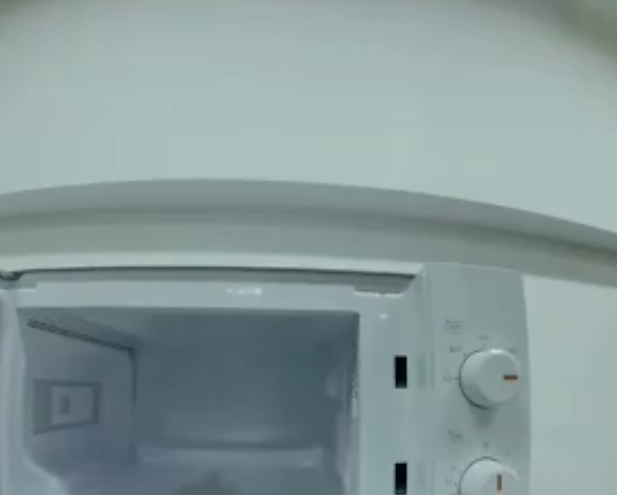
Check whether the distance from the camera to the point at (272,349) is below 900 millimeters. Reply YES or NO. YES
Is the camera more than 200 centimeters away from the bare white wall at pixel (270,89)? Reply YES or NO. NO
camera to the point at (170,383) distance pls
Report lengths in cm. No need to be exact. 45 centimeters
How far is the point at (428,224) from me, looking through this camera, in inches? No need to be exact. 44 inches
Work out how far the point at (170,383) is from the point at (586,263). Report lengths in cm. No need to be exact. 146 centimeters
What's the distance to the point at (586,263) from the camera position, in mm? 1128 millimeters
